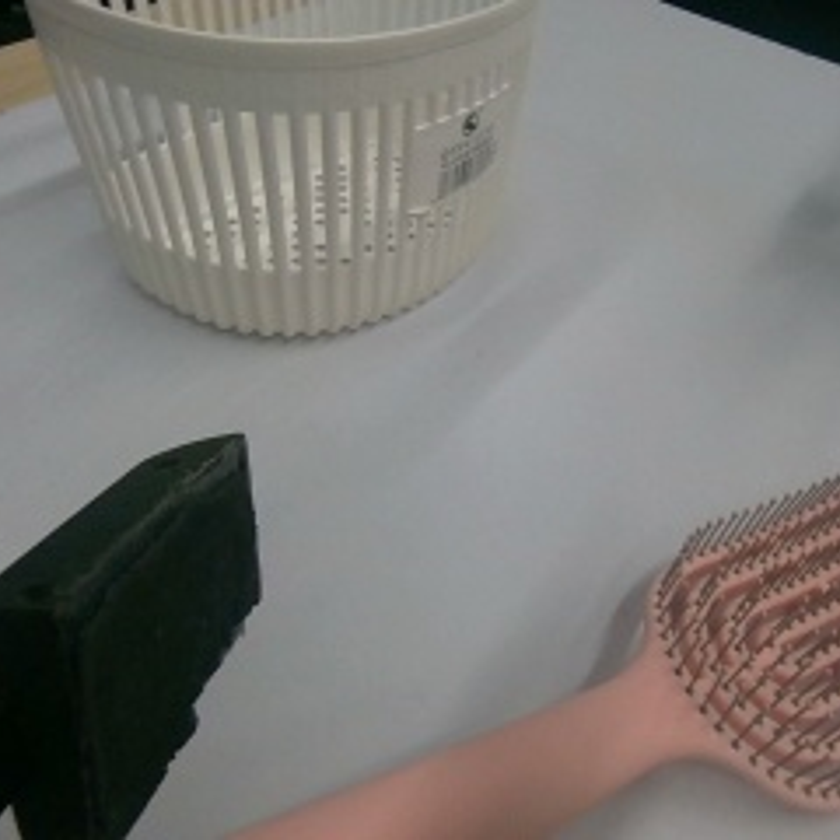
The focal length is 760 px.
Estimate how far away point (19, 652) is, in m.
0.061
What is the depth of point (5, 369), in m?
0.232
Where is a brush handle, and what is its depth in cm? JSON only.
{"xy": [505, 785], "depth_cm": 15.0}
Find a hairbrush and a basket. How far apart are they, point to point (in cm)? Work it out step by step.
Hairbrush: at (792, 680), depth: about 18.7 cm
Basket: at (292, 124), depth: about 19.5 cm
Difference across the image: about 18.9 cm
Depth difference = 19.5 - 18.7 = 0.8 cm
Straight-line distance = sqrt(difference across the image^2 + depth difference^2) = sqrt(18.9^2 + 0.8^2) = 18.9 cm
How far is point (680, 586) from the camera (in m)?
0.202
